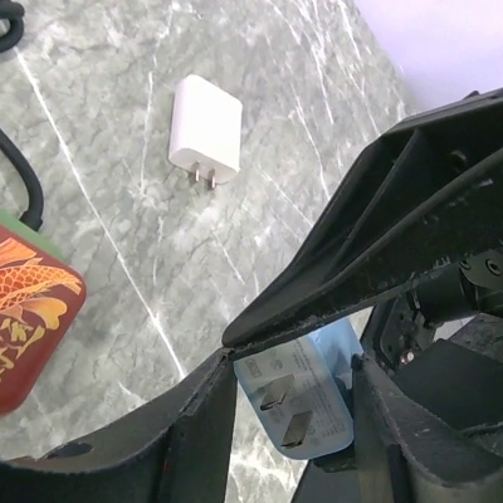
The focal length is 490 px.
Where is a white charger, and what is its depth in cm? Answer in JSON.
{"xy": [206, 128], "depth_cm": 32.9}
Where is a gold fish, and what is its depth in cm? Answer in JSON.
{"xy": [6, 287], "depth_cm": 15.7}
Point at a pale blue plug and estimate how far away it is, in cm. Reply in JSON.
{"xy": [303, 405], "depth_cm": 14.2}
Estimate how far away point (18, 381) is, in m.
0.15
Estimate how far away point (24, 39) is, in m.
0.28
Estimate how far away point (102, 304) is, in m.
0.28
